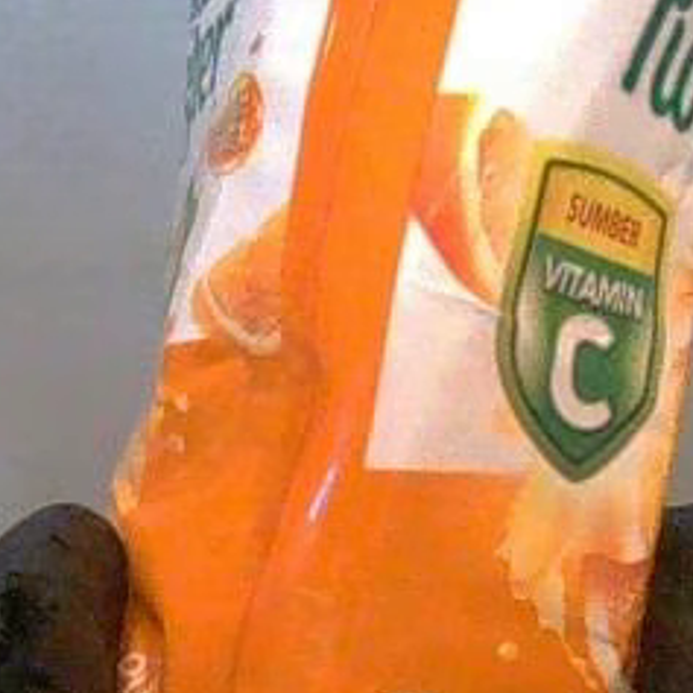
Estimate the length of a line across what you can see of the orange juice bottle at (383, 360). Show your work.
Physical size ~ 3.7 cm
Opposite edges: (166, 333), (680, 397)
Size in the image = sqrt((680 - 166)**2 + (397 - 333)**2) = 518 px
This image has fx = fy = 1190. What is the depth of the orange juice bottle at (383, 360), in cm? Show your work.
Distance = focal length * physical size / size in the image = 1190 * 3.7 / 518 = 8.5 cm
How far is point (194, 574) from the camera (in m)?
0.083
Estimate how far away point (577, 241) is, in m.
0.080
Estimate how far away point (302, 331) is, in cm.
8.1
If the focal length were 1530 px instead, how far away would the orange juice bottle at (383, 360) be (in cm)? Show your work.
Distance = focal length * physical size / size in the image = 1530 * 3.7 / 518 = 10.9 cm
